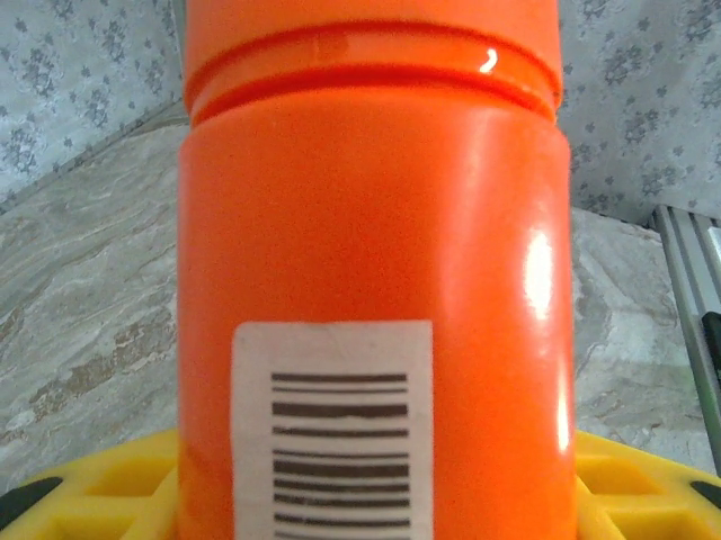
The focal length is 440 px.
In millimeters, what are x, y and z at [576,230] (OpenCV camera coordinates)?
(268, -52, 562)

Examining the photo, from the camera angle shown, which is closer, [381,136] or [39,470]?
[381,136]

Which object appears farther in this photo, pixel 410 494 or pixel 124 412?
pixel 124 412

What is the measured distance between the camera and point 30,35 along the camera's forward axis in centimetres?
45.4

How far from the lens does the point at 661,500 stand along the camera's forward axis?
0.192 ft

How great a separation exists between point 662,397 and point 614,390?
4.6 centimetres

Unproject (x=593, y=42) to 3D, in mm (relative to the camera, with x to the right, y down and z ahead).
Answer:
(276, -278, 531)

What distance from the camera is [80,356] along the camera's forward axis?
354 mm

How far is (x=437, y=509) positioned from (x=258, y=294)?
0.101ft

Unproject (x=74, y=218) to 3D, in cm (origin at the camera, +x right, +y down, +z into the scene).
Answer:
(-30.8, -5.5, 46.3)

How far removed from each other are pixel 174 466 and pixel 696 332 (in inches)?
21.56

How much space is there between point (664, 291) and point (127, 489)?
0.573m

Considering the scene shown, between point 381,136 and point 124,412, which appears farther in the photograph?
point 124,412

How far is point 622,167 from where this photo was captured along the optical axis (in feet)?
2.021

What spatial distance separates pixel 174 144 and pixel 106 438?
402 mm

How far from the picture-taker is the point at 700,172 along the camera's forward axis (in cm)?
59.0

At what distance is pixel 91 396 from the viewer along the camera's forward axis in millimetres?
332

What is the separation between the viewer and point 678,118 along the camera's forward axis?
1.824 ft

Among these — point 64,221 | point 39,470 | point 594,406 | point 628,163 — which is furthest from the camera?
point 628,163

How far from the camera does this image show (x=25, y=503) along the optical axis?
5.7 cm

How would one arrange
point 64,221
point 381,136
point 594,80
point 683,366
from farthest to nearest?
point 594,80 → point 64,221 → point 683,366 → point 381,136

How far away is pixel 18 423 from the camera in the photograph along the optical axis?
1.023 feet

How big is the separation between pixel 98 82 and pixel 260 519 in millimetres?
650
